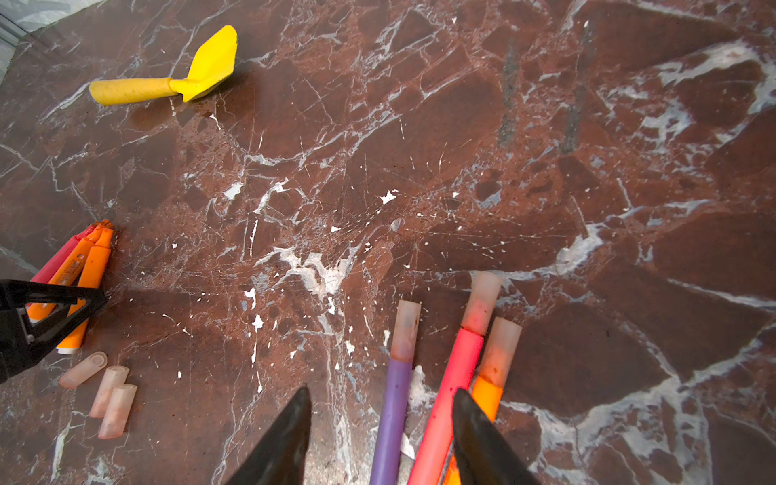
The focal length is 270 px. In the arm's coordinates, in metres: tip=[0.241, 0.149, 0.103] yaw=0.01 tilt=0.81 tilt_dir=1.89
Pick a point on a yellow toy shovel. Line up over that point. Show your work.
Yellow toy shovel: at (211, 69)
Spot straight below the gripper: (418, 368)
Offset right in the image ≈ -0.211 m
Offset up in the image ≈ 0.285 m
Image right, in the arm's axes = (cos(yaw), sin(yaw)) = (cos(0.01), sin(0.01)) = (1.000, 0.010)
Image up, in the arm's axes = (-sin(yaw), cos(yaw)) = (-0.010, 1.000)
Move = offset right * image right + offset up * image up = -0.211 * (1.000, 0.010) + 0.285 * (-0.010, 1.000) = (-0.214, 0.283) m
New position = tip + move = (0.241, 0.149) + (-0.214, 0.283) = (0.027, 0.432) m
Length of the move = sqrt((-0.214)^2 + 0.283^2) = 0.355 m
Lined up before the move (within 0.02 m)? 0.355 >= 0.02, so no
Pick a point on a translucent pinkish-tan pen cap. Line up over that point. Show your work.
Translucent pinkish-tan pen cap: at (90, 366)
Spot straight below the gripper: (418, 368)
Offset right in the image ≈ -0.299 m
Offset up in the image ≈ -0.004 m
Image right, in the arm's axes = (cos(yaw), sin(yaw)) = (cos(0.01), sin(0.01)) = (1.000, 0.010)
Image up, in the arm's axes = (-sin(yaw), cos(yaw)) = (-0.010, 1.000)
Move = offset right * image right + offset up * image up = -0.299 * (1.000, 0.010) + (-0.004) * (-0.010, 1.000) = (-0.299, -0.007) m
New position = tip + move = (0.241, 0.149) + (-0.299, -0.007) = (-0.058, 0.142) m
Length of the move = sqrt((-0.299)^2 + (-0.007)^2) = 0.299 m
Lined up before the move (within 0.02 m)? 0.299 >= 0.02, so no
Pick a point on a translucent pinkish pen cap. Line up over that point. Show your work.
Translucent pinkish pen cap: at (505, 332)
Spot straight below the gripper: (418, 368)
Offset right in the image ≈ 0.055 m
Offset up in the image ≈ 0.020 m
Image right, in the arm's axes = (cos(yaw), sin(yaw)) = (cos(0.01), sin(0.01)) = (1.000, 0.010)
Image up, in the arm's axes = (-sin(yaw), cos(yaw)) = (-0.010, 1.000)
Move = offset right * image right + offset up * image up = 0.055 * (1.000, 0.010) + 0.020 * (-0.010, 1.000) = (0.055, 0.021) m
New position = tip + move = (0.241, 0.149) + (0.055, 0.021) = (0.296, 0.170) m
Length of the move = sqrt(0.055^2 + 0.021^2) = 0.059 m
Lined up before the move (within 0.02 m)? 0.059 >= 0.02, so no
